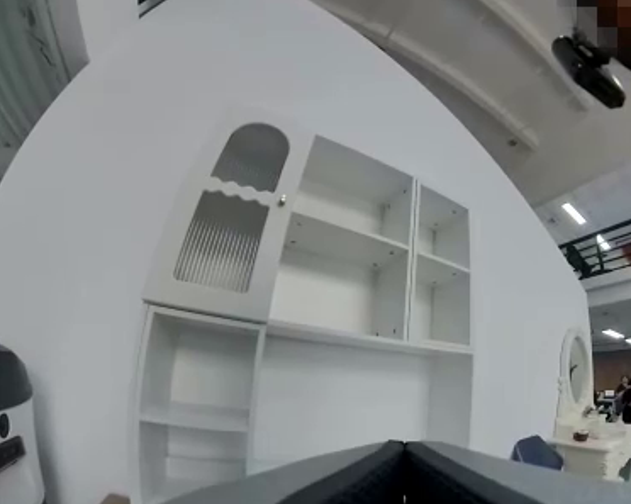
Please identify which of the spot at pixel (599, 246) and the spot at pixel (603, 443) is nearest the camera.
The spot at pixel (603, 443).
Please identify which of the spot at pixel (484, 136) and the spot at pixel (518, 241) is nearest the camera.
The spot at pixel (518, 241).
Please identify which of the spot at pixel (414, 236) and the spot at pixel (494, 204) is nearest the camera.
The spot at pixel (414, 236).
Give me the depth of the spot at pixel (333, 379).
0.84 metres.
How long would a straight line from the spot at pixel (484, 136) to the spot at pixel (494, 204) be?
4.09 metres.
